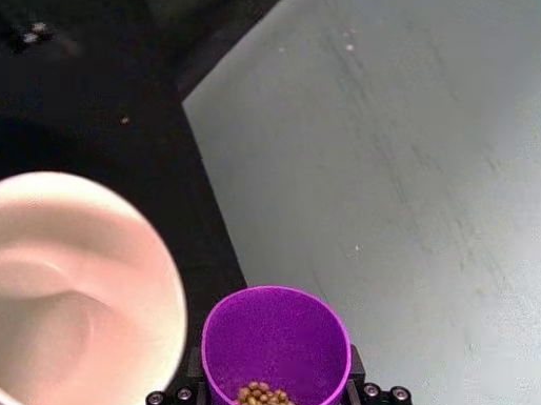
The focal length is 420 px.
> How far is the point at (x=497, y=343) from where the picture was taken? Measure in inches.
23.4 inches
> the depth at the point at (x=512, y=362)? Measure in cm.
58.4 centimeters
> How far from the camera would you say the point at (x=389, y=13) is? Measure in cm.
71.6 centimeters
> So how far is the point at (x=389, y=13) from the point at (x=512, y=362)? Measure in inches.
22.5 inches
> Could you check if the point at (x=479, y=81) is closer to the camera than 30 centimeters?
no
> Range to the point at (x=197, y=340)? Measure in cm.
36.2 centimeters
